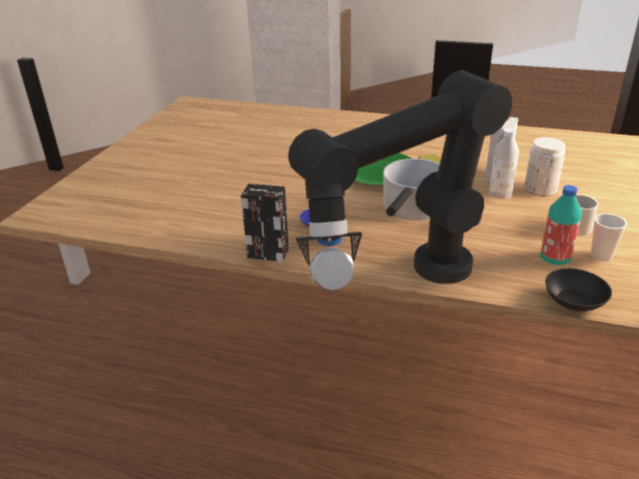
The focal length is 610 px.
Depth to the bowl at (578, 289), please. Use feet. Reply in plain English. -> Relative to the camera, the bowl at (578, 289) sits at a depth of 4.3 feet.
Depth-wise, which is further back, the jar at (544, 167) or the can at (331, 268)? Reply in plain English. -> Out of the jar at (544, 167) and the can at (331, 268), the one further from the camera is the jar.
Find the depth of the bottle at (561, 228). Use feet. Reply in plain English. -> In this image, the depth of the bottle at (561, 228) is roughly 4.4 feet.
